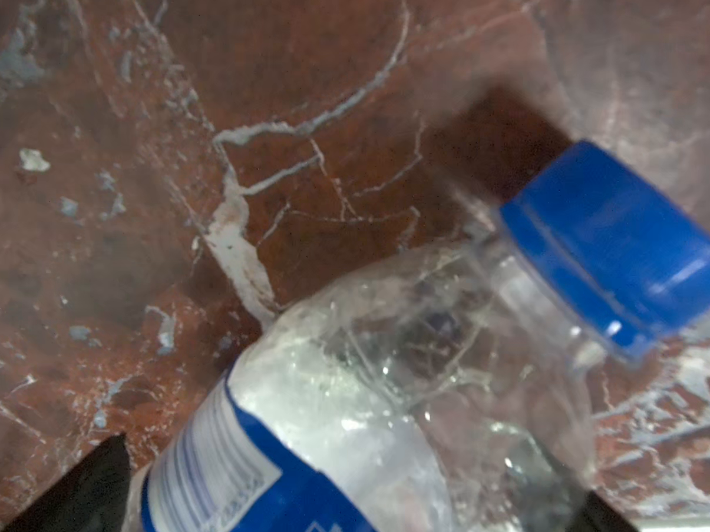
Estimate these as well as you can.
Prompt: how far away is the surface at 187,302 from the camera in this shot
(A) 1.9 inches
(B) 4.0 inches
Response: (B) 4.0 inches

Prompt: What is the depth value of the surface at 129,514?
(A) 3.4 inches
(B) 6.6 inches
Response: (A) 3.4 inches

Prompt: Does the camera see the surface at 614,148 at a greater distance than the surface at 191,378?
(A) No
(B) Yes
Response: (A) No

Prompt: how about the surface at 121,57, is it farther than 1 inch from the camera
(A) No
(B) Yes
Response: (B) Yes

